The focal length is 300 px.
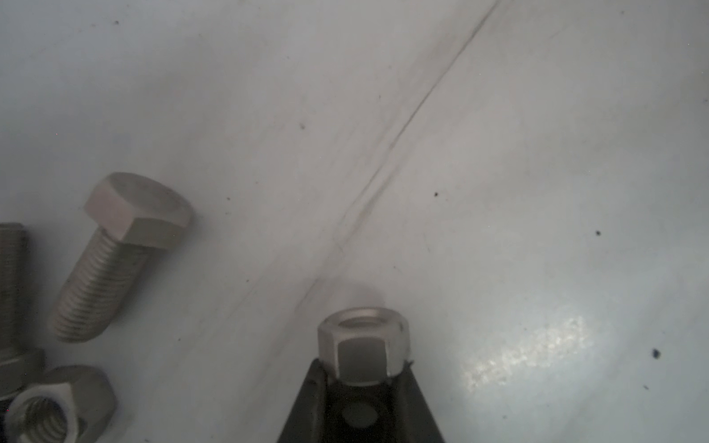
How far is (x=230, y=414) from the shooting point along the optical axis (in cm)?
10.4

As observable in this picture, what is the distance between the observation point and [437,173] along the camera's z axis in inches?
3.84

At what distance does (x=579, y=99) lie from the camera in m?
0.094

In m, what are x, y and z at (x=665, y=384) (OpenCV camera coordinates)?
(0.098, 0.048, 0.094)

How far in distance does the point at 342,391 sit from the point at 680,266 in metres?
0.112

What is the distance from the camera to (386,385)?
88 mm

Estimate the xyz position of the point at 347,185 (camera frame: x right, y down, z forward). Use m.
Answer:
(-0.002, -0.011, 0.100)

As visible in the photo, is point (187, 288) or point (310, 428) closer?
point (310, 428)

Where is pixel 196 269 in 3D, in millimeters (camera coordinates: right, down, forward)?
(-53, 15, 104)

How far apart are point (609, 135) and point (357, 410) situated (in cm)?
11.3

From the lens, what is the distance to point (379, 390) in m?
0.088

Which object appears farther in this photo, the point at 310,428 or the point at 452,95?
the point at 452,95

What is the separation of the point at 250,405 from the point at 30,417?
66 mm

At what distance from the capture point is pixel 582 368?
9.6 cm

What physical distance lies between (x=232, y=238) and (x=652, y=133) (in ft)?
0.462

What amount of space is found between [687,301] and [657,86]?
0.065 m

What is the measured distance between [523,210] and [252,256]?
9.0 cm

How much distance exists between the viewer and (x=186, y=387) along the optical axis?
0.105 metres

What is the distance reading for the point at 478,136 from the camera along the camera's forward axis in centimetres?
9.6

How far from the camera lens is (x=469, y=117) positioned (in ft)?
0.317

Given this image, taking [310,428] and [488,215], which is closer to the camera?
[310,428]
